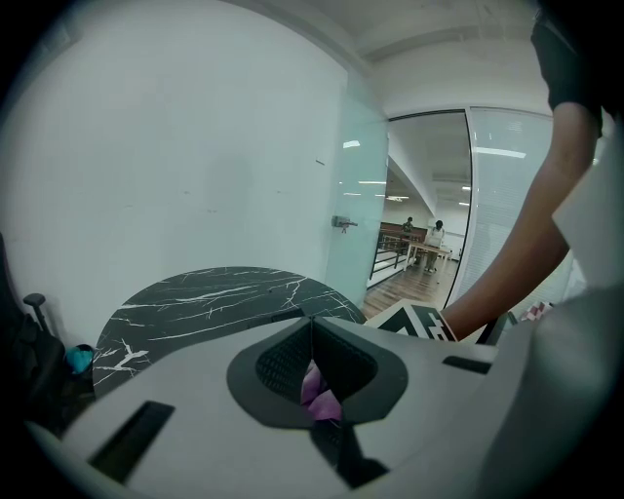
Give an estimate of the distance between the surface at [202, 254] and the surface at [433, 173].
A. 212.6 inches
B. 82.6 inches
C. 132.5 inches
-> A. 212.6 inches
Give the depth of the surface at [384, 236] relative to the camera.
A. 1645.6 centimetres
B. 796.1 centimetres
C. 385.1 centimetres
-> C. 385.1 centimetres
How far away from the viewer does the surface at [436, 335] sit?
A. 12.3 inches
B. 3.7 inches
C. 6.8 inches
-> B. 3.7 inches
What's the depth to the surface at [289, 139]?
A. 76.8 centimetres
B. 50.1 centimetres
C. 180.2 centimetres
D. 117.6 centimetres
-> A. 76.8 centimetres
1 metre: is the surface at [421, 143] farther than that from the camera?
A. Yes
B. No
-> A. Yes
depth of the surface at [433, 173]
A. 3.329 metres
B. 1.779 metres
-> A. 3.329 metres
